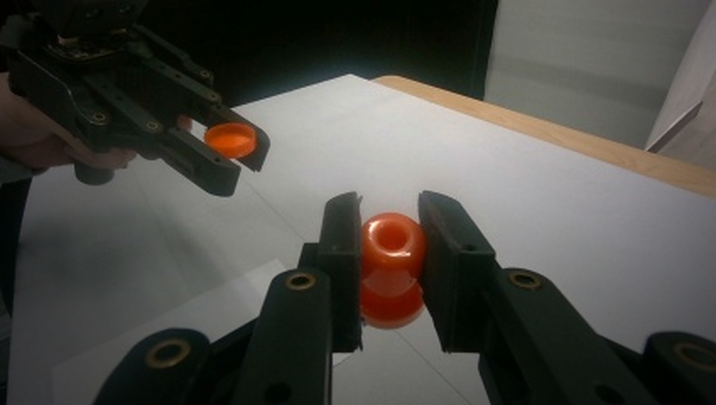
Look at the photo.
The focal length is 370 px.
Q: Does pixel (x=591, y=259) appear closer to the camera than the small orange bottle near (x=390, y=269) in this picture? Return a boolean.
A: false
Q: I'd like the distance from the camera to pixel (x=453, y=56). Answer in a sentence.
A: Pixel (x=453, y=56) has a depth from the camera of 1401 millimetres.
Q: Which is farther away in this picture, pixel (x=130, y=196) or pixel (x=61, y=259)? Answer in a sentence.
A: Between pixel (x=130, y=196) and pixel (x=61, y=259), the one lying at greater depth is pixel (x=130, y=196).
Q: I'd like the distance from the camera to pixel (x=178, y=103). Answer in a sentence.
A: The camera sees pixel (x=178, y=103) at a depth of 222 millimetres.
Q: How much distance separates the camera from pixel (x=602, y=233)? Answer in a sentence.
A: The z-distance from the camera to pixel (x=602, y=233) is 290 millimetres.
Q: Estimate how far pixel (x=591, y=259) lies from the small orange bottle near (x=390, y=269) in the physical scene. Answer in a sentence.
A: A string stretched from the small orange bottle near (x=390, y=269) to pixel (x=591, y=259) would measure 245 millimetres.
